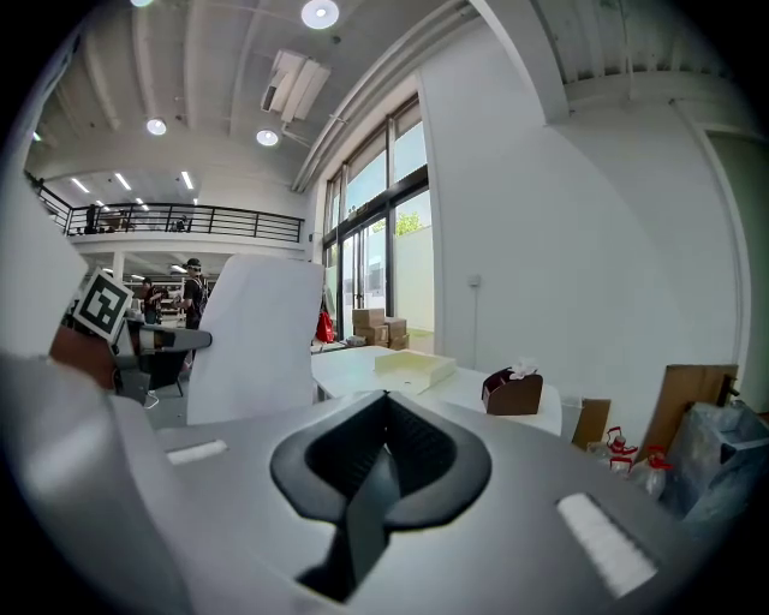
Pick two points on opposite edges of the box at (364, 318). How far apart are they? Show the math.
True size: about 30.4 cm
Edges: (352, 318), (383, 318)
Size in the image = 383 - 352 = 31 px
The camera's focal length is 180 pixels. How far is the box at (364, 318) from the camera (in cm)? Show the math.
Depth = focal length * true size / size in the image = 180 * 30.4 / 31 = 176.5 cm
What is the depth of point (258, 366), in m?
0.250
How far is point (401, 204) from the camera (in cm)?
236.6
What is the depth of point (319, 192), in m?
4.222
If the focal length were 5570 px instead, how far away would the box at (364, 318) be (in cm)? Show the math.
Depth = focal length * true size / size in the image = 5570 * 30.4 / 31 = 5462.2 cm
